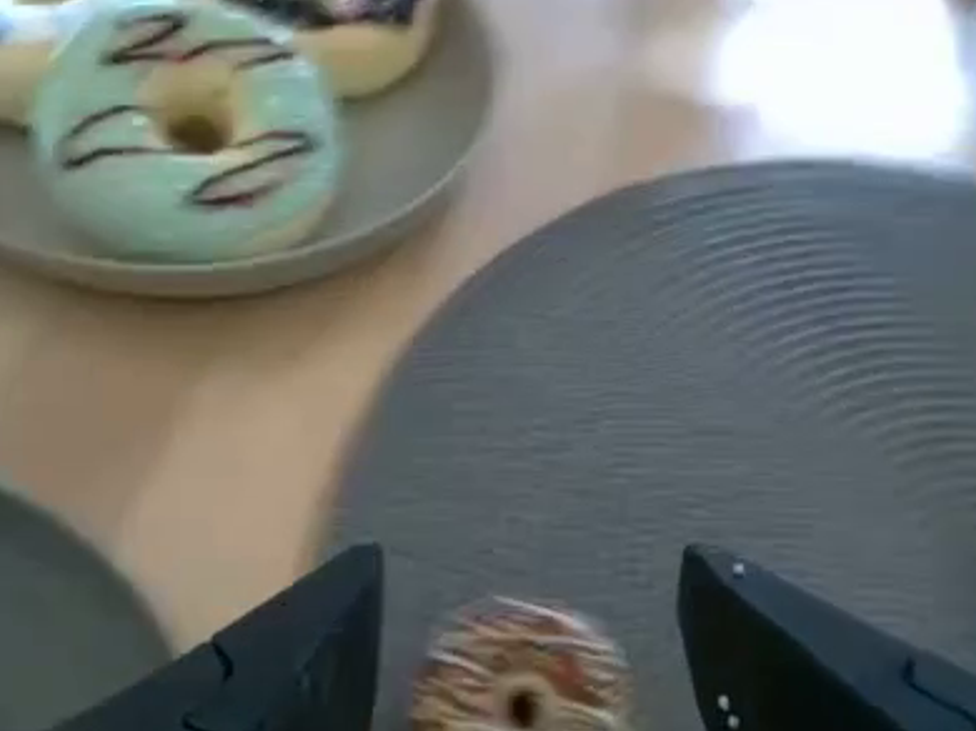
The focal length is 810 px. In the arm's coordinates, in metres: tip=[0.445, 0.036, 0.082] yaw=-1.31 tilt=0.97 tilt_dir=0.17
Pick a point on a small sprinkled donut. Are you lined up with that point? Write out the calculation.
Small sprinkled donut: at (519, 712)
Going straight down, the gripper lands at: (469, 728)
Offset right in the picture ≈ 0.010 m
Offset up in the picture ≈ 0.003 m
Picture right, in the arm's axes = (cos(yaw), sin(yaw)) = (cos(-1.31), sin(-1.31)) = (0.258, -0.966)
Picture up, in the arm's axes = (-sin(yaw), cos(yaw)) = (0.966, 0.258)
Move = offset right * picture right + offset up * picture up = 0.010 * (0.258, -0.966) + 0.003 * (0.966, 0.258) = (0.005, -0.009) m
Target = tip + move = (0.445, 0.036) + (0.005, -0.009) = (0.450, 0.027) m
Length of the move = sqrt(0.005^2 + (-0.009)^2) = 0.010 m
Lined up (within 0.02 m)? 0.010 < 0.02, so yes
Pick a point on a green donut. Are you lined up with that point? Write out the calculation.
Green donut: at (193, 148)
Going straight down, the gripper lands at: (469, 728)
Offset right in the picture ≈ -0.081 m
Offset up in the picture ≈ 0.151 m
Picture right, in the arm's axes = (cos(yaw), sin(yaw)) = (cos(-1.31), sin(-1.31)) = (0.258, -0.966)
Picture up, in the arm's axes = (-sin(yaw), cos(yaw)) = (0.966, 0.258)
Move = offset right * picture right + offset up * picture up = -0.081 * (0.258, -0.966) + 0.151 * (0.966, 0.258) = (0.125, 0.117) m
Target = tip + move = (0.445, 0.036) + (0.125, 0.117) = (0.570, 0.153) m
Length of the move = sqrt(0.125^2 + 0.117^2) = 0.171 m
Lined up (within 0.02 m)? 0.171 >= 0.02, so no
